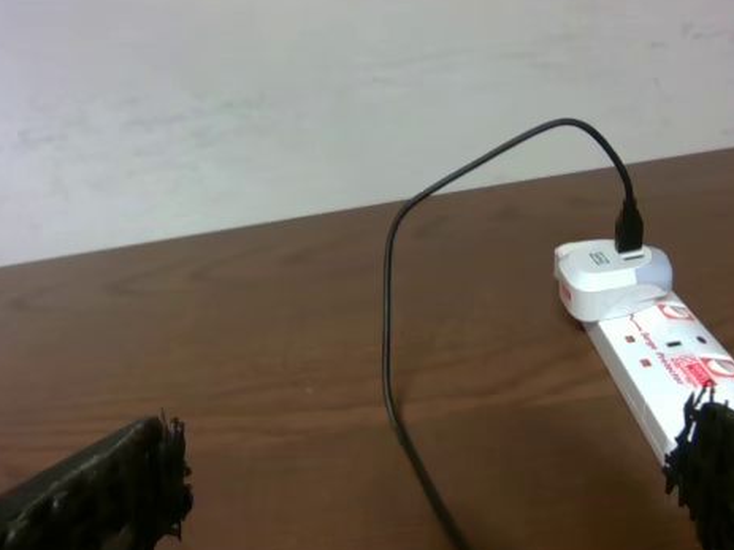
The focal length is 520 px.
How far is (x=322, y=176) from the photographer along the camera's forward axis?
2.010ft

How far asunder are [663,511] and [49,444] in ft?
1.296

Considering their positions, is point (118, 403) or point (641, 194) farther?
point (641, 194)

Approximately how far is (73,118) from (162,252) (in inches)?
6.71

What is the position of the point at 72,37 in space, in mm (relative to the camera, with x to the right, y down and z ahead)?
(-297, -241, 548)

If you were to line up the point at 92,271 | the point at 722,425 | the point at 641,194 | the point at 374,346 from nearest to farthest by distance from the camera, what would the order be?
the point at 722,425
the point at 374,346
the point at 641,194
the point at 92,271

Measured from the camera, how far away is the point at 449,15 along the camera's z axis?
518 millimetres

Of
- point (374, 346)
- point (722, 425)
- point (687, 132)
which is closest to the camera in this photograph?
point (722, 425)

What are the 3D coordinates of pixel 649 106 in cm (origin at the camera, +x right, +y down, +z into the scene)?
(32.2, -19.2, 55.4)

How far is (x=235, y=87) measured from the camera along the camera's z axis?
0.565 m

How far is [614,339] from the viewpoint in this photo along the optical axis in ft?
1.014

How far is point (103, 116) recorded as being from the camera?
58.7 centimetres

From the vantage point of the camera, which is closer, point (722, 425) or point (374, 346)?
point (722, 425)

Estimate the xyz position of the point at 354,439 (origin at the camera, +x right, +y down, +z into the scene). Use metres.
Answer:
(-0.007, 0.102, 0.322)

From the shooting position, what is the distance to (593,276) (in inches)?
12.99

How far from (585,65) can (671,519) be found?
1.537 feet

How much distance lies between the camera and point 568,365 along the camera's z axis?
0.333 m

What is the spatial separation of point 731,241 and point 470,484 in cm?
32.2

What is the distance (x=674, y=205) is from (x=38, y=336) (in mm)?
633

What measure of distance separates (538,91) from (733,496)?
0.554 m

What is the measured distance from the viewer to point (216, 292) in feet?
1.719

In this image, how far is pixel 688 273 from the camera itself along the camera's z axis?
1.271ft
